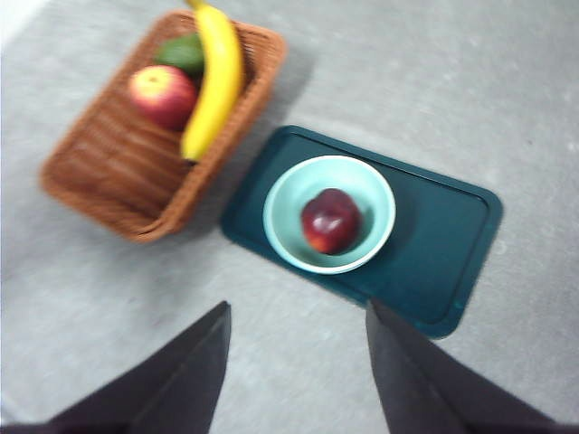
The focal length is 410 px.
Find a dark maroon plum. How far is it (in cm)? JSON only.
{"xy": [330, 220], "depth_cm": 37.4}
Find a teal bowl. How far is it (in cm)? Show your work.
Position in the image: (371, 193)
Edges: (262, 215), (395, 215)
Apparent size = 395 - 262 = 133 px
Actual size ≈ 12.5 cm
Depth = focal length × actual size / apparent size = 410 × 12.5 / 133 = 38.5 cm
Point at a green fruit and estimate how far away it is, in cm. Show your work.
Position in the image: (182, 53)
Edges: (163, 43), (203, 59)
Apparent size = √((203 - 163)² + (59 - 43)²) = 43 px
Actual size ≈ 5.5 cm
Depth = focal length × actual size / apparent size = 410 × 5.5 / 43 = 52.4 cm
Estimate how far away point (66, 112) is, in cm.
59.1
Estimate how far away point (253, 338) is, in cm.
40.4
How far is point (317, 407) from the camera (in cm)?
36.7
